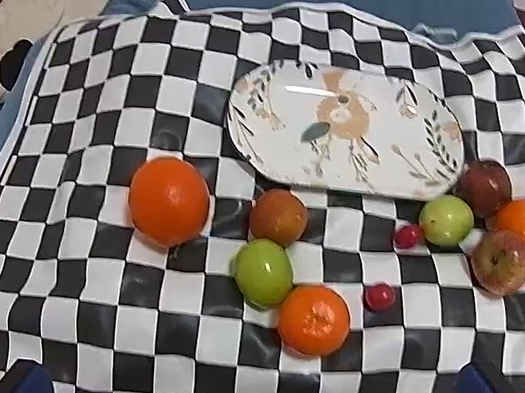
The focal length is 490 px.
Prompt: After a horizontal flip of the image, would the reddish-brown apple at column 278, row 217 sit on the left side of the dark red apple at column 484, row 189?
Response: no

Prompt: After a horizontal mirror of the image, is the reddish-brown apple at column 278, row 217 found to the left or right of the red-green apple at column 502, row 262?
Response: right

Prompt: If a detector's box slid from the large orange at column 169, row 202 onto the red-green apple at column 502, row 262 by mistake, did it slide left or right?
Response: right

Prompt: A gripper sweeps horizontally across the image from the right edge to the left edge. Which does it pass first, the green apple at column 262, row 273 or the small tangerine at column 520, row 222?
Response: the small tangerine

